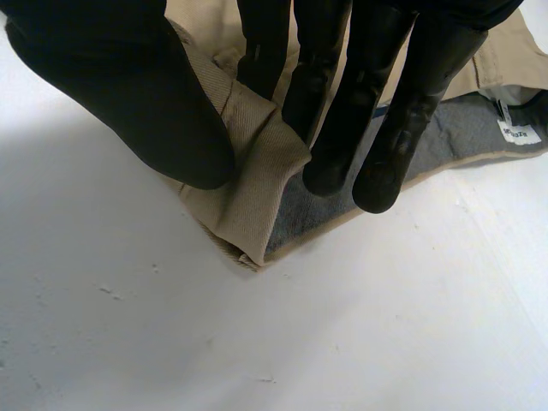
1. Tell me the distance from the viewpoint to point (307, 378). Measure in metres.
~0.144 m
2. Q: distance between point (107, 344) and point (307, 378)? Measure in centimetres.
~8.3 cm
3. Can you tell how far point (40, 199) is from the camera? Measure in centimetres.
~13.3 cm
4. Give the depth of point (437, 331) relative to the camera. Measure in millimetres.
~174 mm
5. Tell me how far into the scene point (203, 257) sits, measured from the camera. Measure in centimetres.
~14.5 cm
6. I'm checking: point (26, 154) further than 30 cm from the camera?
nope
